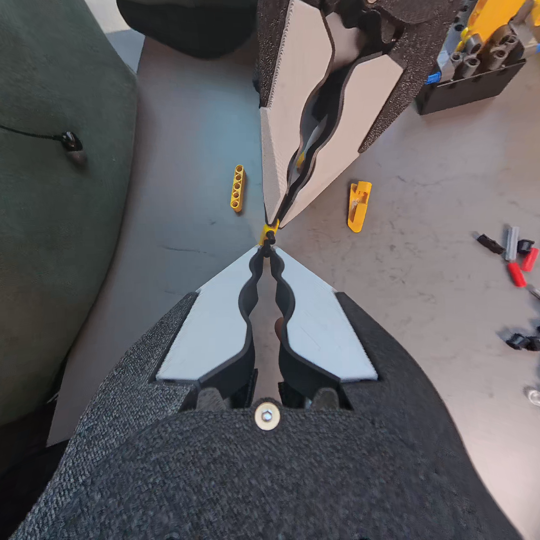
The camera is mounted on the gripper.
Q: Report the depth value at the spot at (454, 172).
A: 16.9 cm
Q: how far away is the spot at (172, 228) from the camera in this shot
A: 20.1 cm
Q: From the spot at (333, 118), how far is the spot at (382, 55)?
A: 3.2 cm
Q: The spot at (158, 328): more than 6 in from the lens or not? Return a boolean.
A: false
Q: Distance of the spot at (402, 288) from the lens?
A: 16.0 cm
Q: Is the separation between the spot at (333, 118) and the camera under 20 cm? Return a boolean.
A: true
